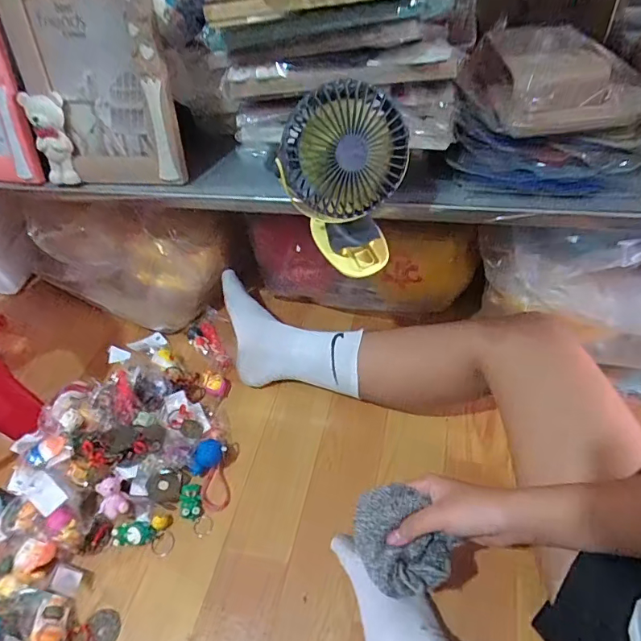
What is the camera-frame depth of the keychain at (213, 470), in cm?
59.8
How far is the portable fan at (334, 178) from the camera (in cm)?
45.3
